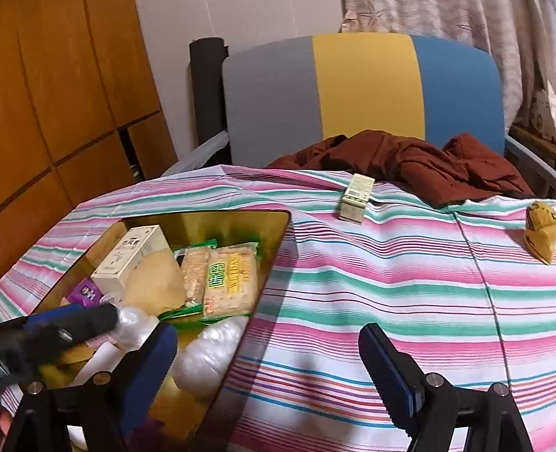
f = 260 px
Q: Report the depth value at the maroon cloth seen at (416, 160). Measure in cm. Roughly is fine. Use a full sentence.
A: The maroon cloth seen at (416, 160) lies at roughly 34 centimeters from the camera.
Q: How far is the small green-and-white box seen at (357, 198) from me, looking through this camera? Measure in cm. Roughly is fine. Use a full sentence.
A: In camera coordinates, the small green-and-white box seen at (357, 198) has a depth of 30 centimeters.
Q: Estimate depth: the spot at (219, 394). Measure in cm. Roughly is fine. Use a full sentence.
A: In camera coordinates, the spot at (219, 394) has a depth of 11 centimeters.
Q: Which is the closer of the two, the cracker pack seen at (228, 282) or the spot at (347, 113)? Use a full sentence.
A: Between the cracker pack seen at (228, 282) and the spot at (347, 113), the one more in the foreground is the cracker pack seen at (228, 282).
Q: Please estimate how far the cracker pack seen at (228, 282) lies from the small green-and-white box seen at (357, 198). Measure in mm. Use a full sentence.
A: The cracker pack seen at (228, 282) and the small green-and-white box seen at (357, 198) sit about 179 millimeters from each other.
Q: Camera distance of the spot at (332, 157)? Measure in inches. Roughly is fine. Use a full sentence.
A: Looking through the camera, the spot at (332, 157) is about 18 inches away.
